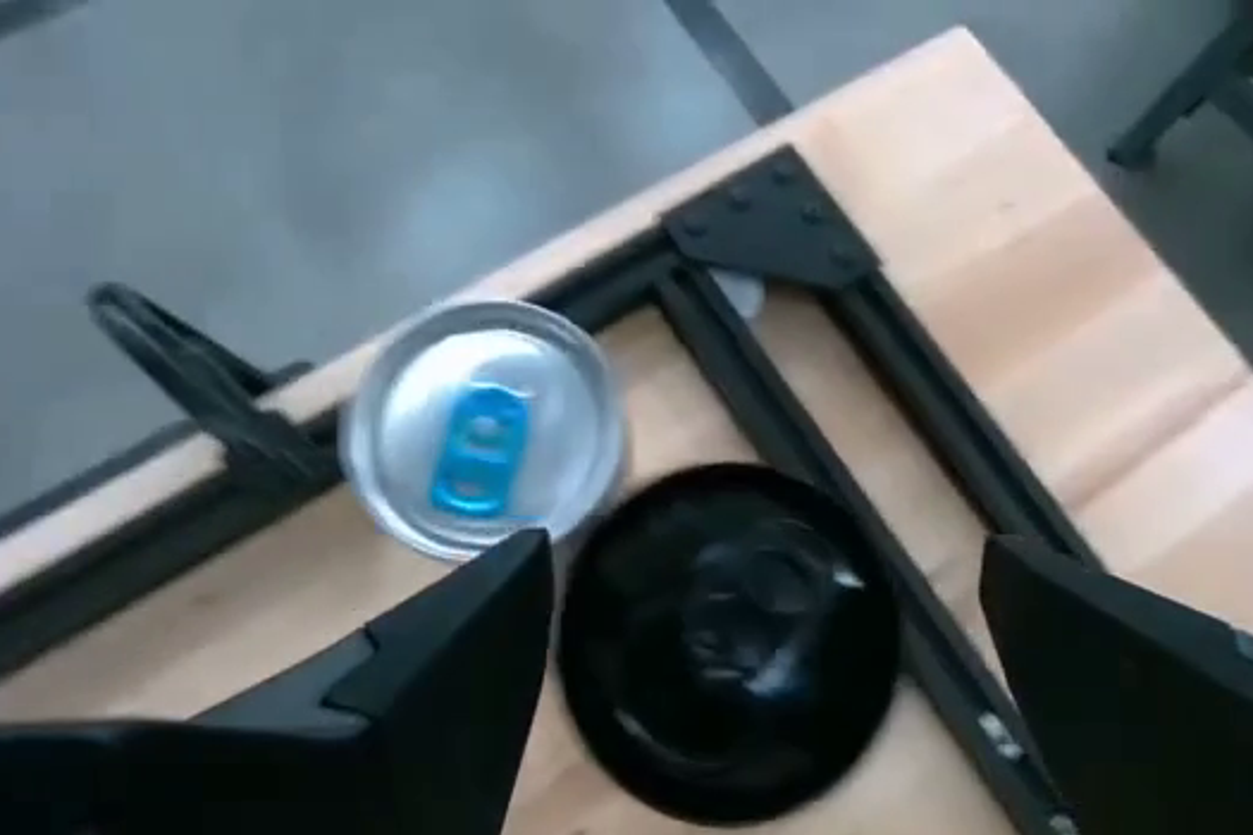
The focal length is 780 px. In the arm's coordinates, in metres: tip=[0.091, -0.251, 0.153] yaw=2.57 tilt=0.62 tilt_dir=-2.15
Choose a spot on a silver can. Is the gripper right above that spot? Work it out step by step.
Silver can: at (480, 435)
Going straight down, the gripper lands at: (739, 604)
Offset right in the image ≈ -0.055 m
Offset up in the image ≈ 0.026 m
Image right, in the arm's axes = (cos(yaw), sin(yaw)) = (cos(2.57), sin(2.57)) = (-0.841, 0.541)
Image up, in the arm's axes = (-sin(yaw), cos(yaw)) = (-0.541, -0.841)
Move = offset right × image right + offset up × image up = -0.055 × (-0.841, 0.541) + 0.026 × (-0.541, -0.841) = (0.032, -0.052) m
Goal = tip + move = (0.091, -0.251) + (0.032, -0.052) = (0.123, -0.303) m
Distance to move = √(0.032² + (-0.052)²) = 0.061 m
Lined up (within 0.02 m)? 0.061 ≥ 0.02, so no
